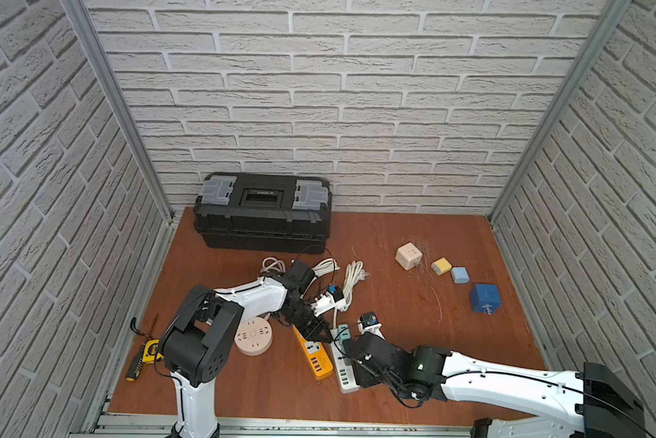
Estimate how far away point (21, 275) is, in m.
0.638
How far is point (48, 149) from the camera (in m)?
0.696
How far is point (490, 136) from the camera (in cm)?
103.6
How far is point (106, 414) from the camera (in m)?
0.835
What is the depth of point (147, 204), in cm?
113.7
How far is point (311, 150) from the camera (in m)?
1.074
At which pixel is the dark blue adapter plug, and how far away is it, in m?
(485, 299), 0.963 m
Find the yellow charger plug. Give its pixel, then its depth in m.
(440, 267), 1.073 m
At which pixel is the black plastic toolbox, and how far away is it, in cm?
(259, 213), 99.8 cm
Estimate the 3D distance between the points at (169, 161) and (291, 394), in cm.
80.5
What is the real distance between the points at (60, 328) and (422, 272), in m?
0.960
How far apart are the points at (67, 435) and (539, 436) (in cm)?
96.1
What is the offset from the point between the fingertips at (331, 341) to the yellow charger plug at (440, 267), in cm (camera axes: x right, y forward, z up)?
35.1, 17.9, 18.4
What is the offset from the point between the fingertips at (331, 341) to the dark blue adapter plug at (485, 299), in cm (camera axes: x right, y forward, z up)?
43.6, 6.9, 10.0
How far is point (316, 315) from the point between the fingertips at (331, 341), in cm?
10.5
